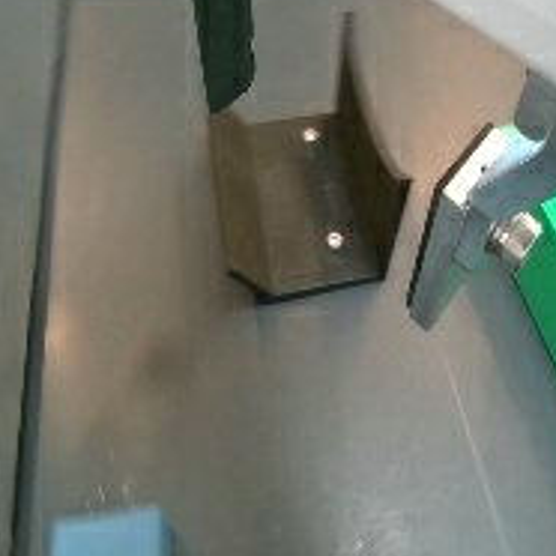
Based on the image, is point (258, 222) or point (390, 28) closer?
point (258, 222)

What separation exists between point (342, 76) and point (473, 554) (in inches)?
9.66

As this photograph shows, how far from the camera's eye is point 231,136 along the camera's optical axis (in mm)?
332

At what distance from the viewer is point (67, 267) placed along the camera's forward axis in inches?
12.34

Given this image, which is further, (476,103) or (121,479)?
(476,103)

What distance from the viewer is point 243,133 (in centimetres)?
35.3

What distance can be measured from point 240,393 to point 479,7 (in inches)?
9.13

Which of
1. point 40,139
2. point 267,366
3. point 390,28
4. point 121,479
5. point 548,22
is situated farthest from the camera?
point 390,28

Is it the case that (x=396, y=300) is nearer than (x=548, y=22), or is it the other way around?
(x=548, y=22)

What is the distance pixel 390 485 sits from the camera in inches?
10.07

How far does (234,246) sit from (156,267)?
6.4 cm

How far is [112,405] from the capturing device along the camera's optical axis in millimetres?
274

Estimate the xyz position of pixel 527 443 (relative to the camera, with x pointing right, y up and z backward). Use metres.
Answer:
(0.146, -0.073, -0.266)

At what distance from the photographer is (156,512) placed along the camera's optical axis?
0.22 metres

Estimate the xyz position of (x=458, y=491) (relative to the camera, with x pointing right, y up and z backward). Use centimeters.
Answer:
(10.0, -8.9, -25.5)

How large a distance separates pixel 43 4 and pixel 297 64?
8.85 inches

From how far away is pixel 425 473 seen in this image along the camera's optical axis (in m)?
0.26

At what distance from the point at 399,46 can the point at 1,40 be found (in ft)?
1.07

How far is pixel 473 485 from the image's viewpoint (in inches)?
10.08

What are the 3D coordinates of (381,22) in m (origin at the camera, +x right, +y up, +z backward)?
(0.098, 0.182, -0.434)

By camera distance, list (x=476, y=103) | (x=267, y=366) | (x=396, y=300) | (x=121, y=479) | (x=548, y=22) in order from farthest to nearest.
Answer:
(x=476, y=103) > (x=396, y=300) > (x=267, y=366) > (x=121, y=479) > (x=548, y=22)

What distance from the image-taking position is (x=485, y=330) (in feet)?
0.98

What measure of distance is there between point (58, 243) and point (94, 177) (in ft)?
0.15
